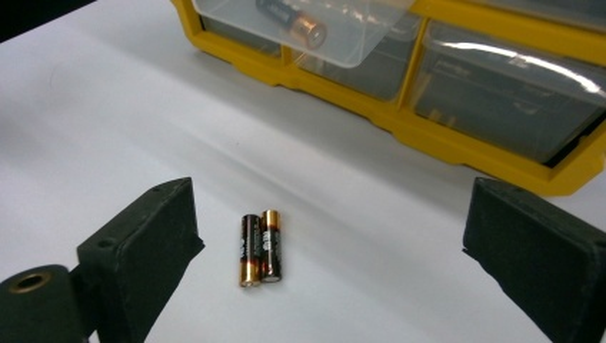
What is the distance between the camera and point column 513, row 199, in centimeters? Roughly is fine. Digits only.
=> 8
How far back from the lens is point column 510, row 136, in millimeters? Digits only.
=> 226
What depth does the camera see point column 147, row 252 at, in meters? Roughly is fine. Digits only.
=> 0.07
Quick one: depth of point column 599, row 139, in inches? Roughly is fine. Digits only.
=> 7
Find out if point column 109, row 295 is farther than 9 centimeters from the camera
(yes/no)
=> No
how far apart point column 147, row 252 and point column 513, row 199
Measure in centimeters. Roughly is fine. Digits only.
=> 9
